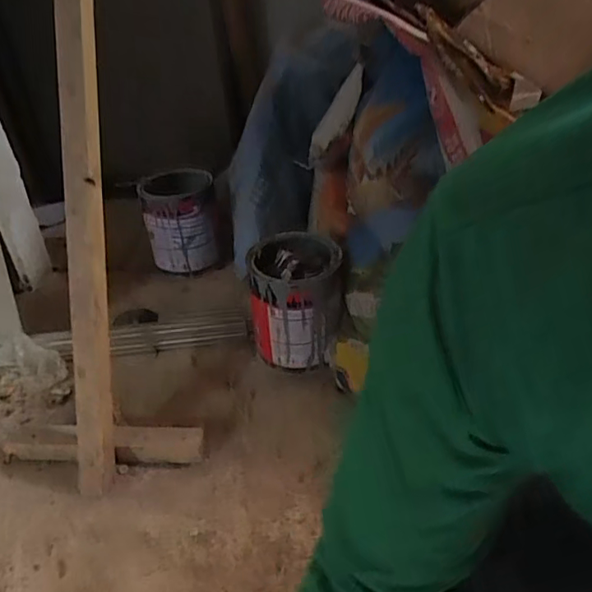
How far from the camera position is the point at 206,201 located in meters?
1.191

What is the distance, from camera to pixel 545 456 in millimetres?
255

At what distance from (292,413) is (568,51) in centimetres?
66.1

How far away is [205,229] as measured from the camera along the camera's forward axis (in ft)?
3.887

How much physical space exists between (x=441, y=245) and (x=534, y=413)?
0.085 meters

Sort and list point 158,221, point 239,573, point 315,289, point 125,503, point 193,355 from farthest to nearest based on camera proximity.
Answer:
point 158,221 → point 193,355 → point 315,289 → point 125,503 → point 239,573

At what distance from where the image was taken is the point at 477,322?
0.233 m

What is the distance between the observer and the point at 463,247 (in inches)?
9.23

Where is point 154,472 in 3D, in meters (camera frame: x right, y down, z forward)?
(-0.211, 0.264, 0.809)

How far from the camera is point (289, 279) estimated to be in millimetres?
871

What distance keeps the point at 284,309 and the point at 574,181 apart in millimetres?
696

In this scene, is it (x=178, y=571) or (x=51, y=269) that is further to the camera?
(x=51, y=269)

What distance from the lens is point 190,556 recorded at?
2.299 feet

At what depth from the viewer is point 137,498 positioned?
77.8 cm

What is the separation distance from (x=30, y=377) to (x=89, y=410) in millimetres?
282

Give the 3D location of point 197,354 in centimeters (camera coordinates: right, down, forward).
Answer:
(-18.8, 11.3, 103.6)

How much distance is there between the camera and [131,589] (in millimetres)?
670

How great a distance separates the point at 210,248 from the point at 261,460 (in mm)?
538

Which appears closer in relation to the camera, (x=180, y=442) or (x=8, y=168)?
(x=180, y=442)

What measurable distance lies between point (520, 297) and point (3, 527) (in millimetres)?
787

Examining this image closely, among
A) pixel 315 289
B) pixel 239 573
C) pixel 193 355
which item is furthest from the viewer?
pixel 193 355

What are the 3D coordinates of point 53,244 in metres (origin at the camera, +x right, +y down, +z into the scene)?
(-0.588, -0.124, 1.309)
